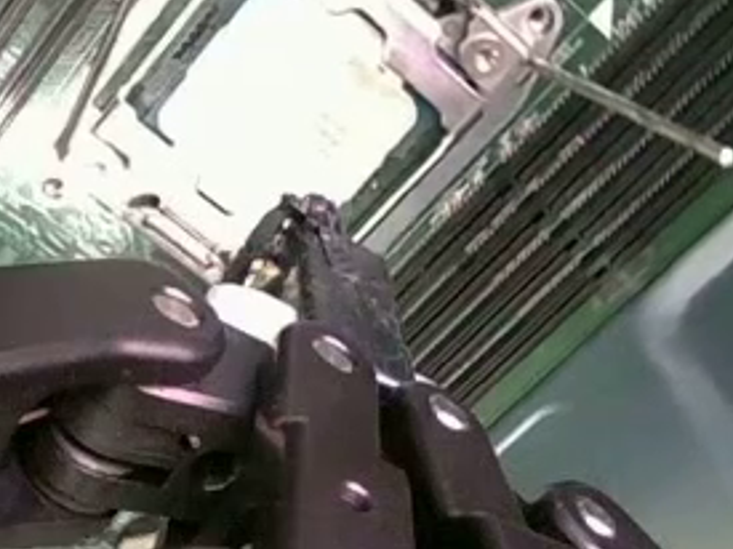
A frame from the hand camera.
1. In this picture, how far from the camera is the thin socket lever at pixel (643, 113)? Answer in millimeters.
Estimated at 230 mm.
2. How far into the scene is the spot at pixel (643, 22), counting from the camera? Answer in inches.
About 9.1 in from the camera.
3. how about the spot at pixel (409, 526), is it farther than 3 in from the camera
yes
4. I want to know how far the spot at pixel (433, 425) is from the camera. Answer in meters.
The spot at pixel (433, 425) sits about 0.127 m away.
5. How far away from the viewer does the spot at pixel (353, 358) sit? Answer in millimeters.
Looks like 125 mm.
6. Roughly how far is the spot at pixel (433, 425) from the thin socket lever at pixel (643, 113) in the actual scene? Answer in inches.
Close to 4.9 in.
